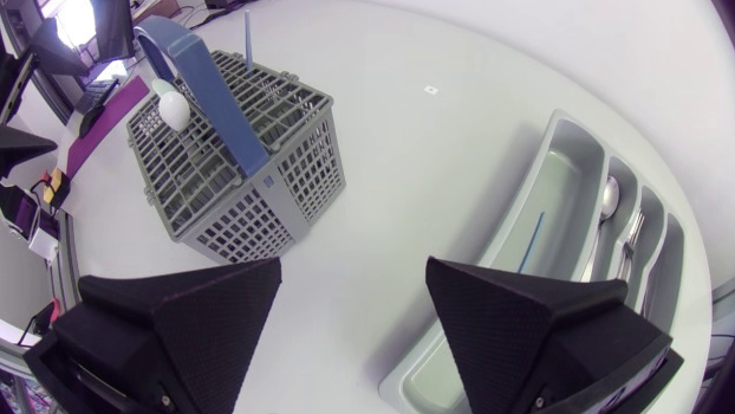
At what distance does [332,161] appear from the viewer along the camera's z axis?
0.767ft

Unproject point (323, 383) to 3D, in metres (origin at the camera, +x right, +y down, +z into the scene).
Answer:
(-0.037, 0.155, 0.196)

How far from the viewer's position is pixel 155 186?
0.516 feet

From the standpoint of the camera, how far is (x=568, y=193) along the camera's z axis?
26.3 centimetres

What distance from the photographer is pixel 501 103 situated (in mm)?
342

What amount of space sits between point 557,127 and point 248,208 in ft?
1.107

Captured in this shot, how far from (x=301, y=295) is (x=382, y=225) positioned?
4.06 inches

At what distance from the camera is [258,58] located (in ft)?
1.468

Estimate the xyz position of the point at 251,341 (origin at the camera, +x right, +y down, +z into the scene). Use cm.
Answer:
(-3.7, 4.4, 7.4)

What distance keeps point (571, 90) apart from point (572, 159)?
0.680 ft

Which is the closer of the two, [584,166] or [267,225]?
[267,225]

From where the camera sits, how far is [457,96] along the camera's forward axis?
0.351 metres

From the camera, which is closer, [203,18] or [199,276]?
[199,276]

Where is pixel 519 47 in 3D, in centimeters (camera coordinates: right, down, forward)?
(32.5, -32.8, 42.6)

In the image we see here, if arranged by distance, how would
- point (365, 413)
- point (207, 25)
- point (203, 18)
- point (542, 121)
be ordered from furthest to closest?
1. point (203, 18)
2. point (207, 25)
3. point (542, 121)
4. point (365, 413)

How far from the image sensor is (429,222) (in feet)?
0.864

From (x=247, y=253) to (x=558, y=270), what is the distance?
28.4cm

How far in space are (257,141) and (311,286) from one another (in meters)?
0.149

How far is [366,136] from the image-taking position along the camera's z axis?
0.321 m

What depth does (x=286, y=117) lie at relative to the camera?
0.566 feet

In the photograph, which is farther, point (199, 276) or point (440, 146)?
point (440, 146)

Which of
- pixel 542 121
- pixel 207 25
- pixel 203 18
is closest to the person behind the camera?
pixel 542 121

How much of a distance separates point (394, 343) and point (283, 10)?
0.822m
